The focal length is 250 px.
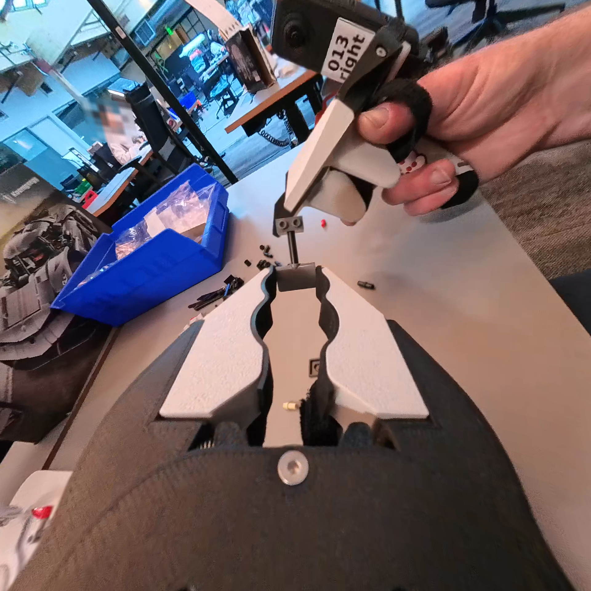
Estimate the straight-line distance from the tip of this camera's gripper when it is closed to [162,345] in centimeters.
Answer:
30.3

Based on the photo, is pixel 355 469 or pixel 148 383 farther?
pixel 148 383

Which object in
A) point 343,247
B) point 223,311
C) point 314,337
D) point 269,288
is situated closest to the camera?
point 223,311

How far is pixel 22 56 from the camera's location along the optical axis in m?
4.632

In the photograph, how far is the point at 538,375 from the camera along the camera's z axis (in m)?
0.146

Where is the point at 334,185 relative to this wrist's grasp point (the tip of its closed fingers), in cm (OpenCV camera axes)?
(3.0, -6.9, 3.8)

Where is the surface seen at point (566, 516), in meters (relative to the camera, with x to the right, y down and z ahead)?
(0.126, 0.102, 0.115)

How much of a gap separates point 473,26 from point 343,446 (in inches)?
119.33

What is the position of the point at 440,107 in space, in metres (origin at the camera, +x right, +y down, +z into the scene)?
(0.093, -0.120, 0.158)

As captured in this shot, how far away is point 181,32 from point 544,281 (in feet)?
24.664

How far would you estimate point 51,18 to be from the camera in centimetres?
439.5

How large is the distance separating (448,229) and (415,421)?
0.734 feet

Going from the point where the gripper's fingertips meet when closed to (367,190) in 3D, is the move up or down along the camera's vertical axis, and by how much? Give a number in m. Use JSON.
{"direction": "up", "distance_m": 0.067}

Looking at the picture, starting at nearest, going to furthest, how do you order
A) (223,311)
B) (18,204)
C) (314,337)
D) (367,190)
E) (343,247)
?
(223,311) → (367,190) → (314,337) → (343,247) → (18,204)

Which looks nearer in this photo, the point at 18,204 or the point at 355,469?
the point at 355,469

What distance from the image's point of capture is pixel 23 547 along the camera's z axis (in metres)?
0.273

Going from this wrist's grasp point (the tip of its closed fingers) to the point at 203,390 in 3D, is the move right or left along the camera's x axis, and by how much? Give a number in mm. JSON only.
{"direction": "left", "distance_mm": 25}

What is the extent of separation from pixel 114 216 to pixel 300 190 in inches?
97.98

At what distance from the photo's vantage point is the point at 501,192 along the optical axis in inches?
42.05

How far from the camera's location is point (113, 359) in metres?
0.418

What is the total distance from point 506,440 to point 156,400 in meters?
0.179

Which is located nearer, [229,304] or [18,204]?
[229,304]

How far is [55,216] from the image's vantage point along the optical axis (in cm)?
47.2

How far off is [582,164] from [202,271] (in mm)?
1465

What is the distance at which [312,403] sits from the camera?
199 millimetres

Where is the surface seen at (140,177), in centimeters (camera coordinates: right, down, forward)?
(-132.5, -101.1, 212.4)

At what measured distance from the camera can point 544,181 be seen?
1.001m
